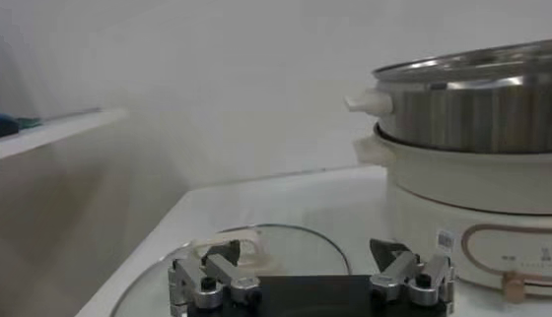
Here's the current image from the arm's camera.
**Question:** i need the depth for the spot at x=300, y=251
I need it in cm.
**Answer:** 43.6 cm

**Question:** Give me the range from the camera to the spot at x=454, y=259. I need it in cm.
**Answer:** 31.2 cm

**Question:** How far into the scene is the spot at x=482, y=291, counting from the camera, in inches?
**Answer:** 12.1 in

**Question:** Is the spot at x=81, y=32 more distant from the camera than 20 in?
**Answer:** yep

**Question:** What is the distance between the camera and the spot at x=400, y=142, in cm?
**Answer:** 33.5 cm

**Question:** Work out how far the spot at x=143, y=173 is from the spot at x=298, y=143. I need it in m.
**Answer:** 0.374 m

